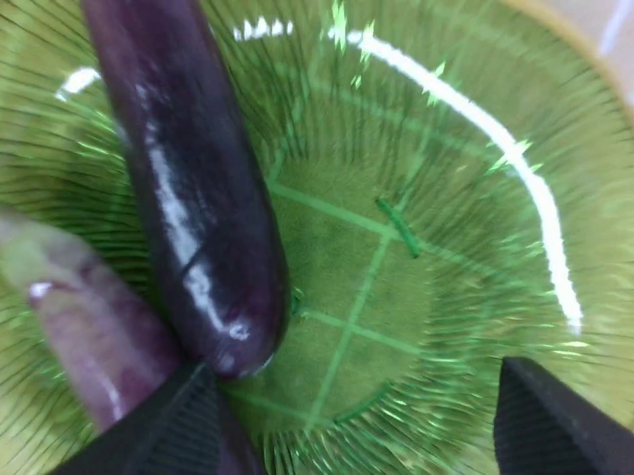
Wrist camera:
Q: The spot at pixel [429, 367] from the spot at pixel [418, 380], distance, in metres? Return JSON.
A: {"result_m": 0.006}
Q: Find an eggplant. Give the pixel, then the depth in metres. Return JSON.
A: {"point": [200, 197], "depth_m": 0.150}
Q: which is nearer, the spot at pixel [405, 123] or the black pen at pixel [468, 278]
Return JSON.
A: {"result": null}
